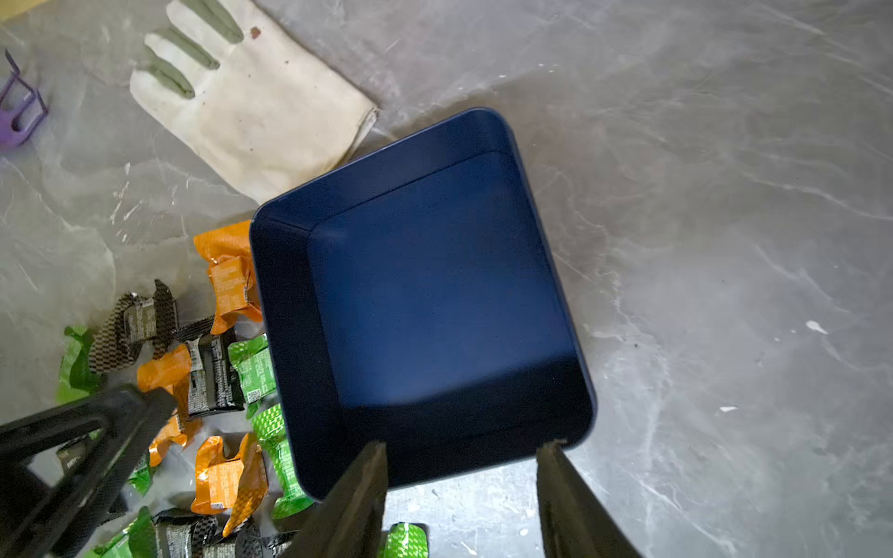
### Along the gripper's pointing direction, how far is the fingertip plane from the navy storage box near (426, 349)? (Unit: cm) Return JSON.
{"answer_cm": 13}

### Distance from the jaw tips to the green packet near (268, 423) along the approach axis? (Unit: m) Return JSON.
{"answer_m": 0.12}

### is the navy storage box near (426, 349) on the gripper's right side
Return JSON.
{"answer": false}

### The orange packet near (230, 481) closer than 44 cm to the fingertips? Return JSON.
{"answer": true}

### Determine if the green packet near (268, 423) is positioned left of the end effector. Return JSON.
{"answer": true}

